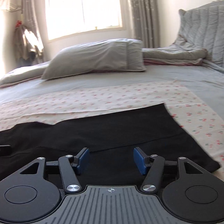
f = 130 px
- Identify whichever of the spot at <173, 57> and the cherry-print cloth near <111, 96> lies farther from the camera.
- The spot at <173, 57> is farther.
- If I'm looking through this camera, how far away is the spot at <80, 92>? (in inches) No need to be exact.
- Around 19 in.
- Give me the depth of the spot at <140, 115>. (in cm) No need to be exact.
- The depth is 30 cm.
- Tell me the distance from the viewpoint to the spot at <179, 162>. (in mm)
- Roughly 77 mm.
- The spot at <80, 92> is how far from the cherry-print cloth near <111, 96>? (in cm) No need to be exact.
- Roughly 14 cm in a straight line.
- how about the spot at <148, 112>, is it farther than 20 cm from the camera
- Yes.
